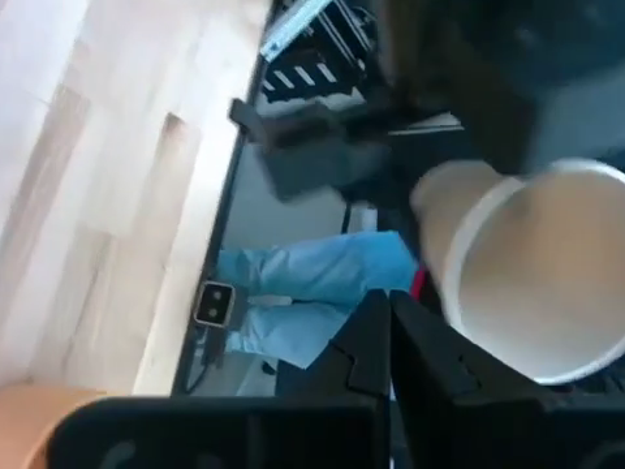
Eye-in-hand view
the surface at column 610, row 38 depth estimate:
10.3 centimetres
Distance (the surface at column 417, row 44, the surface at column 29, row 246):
31.3 centimetres
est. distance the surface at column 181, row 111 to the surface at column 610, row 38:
40.5 centimetres
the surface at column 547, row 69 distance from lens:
10.4 centimetres
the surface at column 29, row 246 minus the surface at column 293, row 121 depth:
16.1 centimetres
